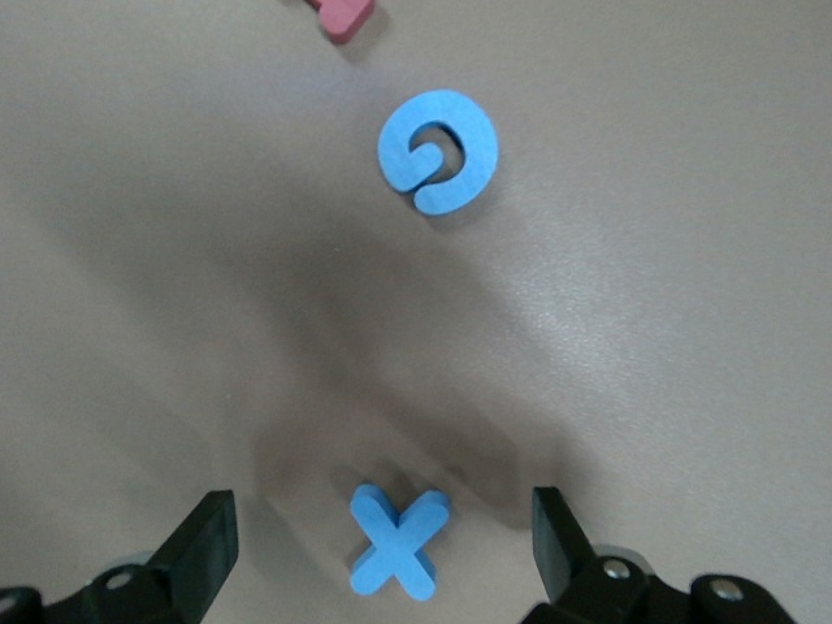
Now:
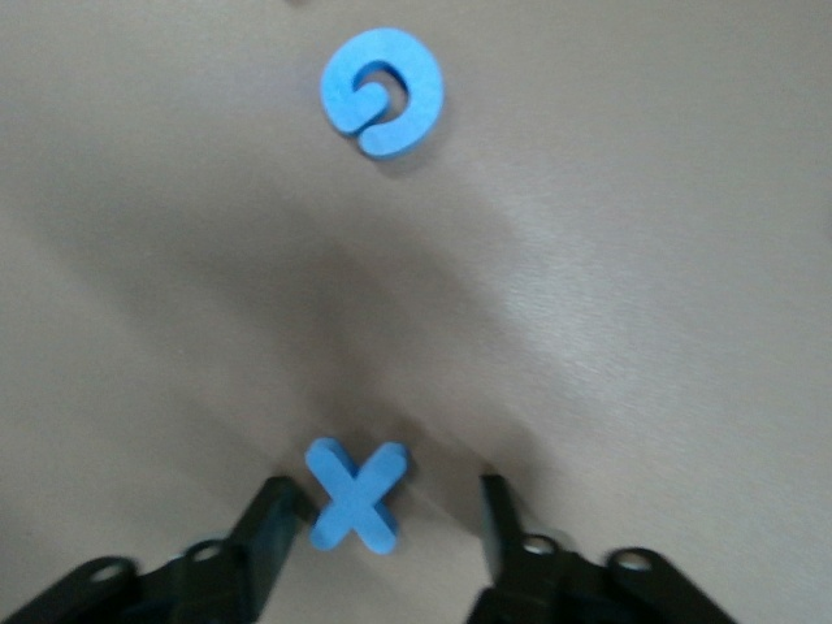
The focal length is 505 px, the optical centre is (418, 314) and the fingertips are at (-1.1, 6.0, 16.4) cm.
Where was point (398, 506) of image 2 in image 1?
[437, 554]
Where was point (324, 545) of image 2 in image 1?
[364, 589]
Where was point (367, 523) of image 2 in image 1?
[407, 570]
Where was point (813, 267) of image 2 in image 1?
out of view
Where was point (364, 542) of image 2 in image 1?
[404, 588]
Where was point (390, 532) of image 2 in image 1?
[430, 579]
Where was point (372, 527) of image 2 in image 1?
[412, 574]
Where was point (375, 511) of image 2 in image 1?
[415, 559]
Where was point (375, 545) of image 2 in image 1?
[414, 591]
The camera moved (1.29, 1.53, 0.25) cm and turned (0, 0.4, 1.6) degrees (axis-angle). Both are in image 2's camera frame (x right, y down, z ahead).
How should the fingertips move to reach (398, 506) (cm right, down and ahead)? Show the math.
Match in image 1: (437, 554)
Lens distortion: small
With the camera's turn undone = (437, 554) rotated by (0, -0.4, -1.6) degrees = (440, 553)
Disparity in y = 553 − 506 = 47 px
Pixels from centre = 553 − 314 = 239 px
Depth = (focal length × move down − pixels from centre × move ahead) / disparity = (505 × 1.53 − 239 × 0.25) / 47 = (772.65 − 59.75) / 47 = 712.9 / 47 = 15.2 cm
Right of the camera = (x − centre x) × depth / focal length = (398 − 418) × 15.2 / 505 = -0.6 cm
Down from the camera = (y − centre y) × depth / focal length = (506 − 314) × 15.2 / 505 = 5.8 cm
Offset = (right, down, depth) − fingertips = (-0.6, 5.8, 15.2) − (-1.1, 6.0, 16.4) = (0.5, -0.2, -1.2) cm
Would closing now pinch that exact spot? yes
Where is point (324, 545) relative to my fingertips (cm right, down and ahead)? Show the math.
Match in image 1: (364, 589)
Lens distortion: small
With the camera's turn undone = (364, 589) rotated by (0, -0.4, -1.6) degrees = (368, 591)
Disparity in y = 591 − 545 = 46 px
Pixels from centre = 591 − 314 = 277 px
Depth = (focal length × move down − pixels from centre × move ahead) / disparity = (505 × 1.53 − 277 × 0.25) / 46 = (772.65 − 69.25) / 46 = 703.4 / 46 = 15.3 cm
Right of the camera = (x − centre x) × depth / focal length = (324 − 418) × 15.3 / 505 = -2.8 cm
Down from the camera = (y − centre y) × depth / focal length = (545 − 314) × 15.3 / 505 = 7.0 cm
Offset = (right, down, depth) − fingertips = (-2.8, 7.0, 15.3) − (-1.1, 6.0, 16.4) = (-1.7, 1.0, -1.1) cm
Would closing now pinch that exact spot? yes
